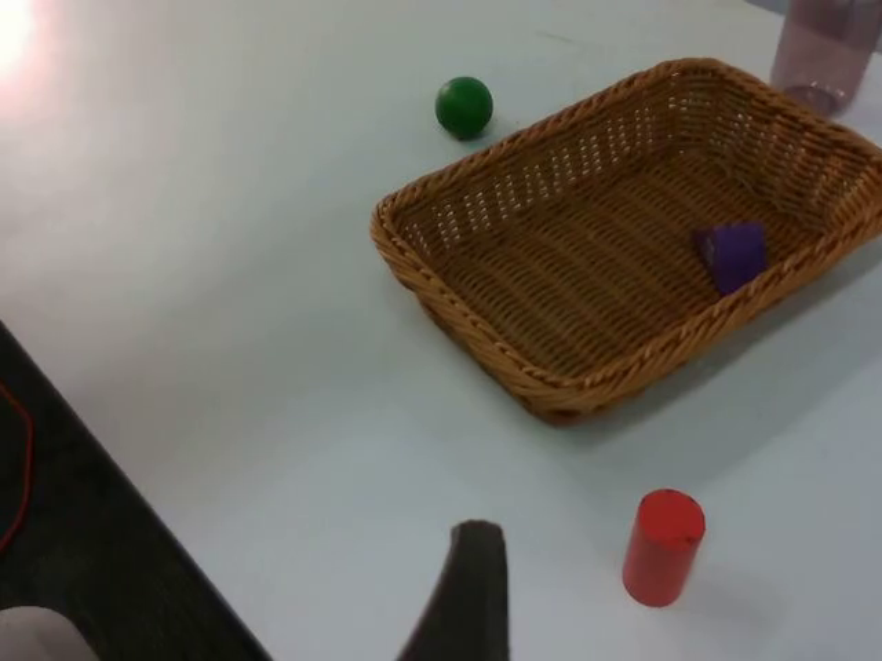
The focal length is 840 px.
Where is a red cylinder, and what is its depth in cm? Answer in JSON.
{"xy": [663, 548], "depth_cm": 36.3}
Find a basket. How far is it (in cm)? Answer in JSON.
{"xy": [462, 310], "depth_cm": 44.9}
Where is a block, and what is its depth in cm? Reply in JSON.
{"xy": [733, 252], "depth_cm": 50.8}
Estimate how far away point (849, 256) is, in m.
0.546
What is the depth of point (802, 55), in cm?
62.3
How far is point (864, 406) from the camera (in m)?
0.469
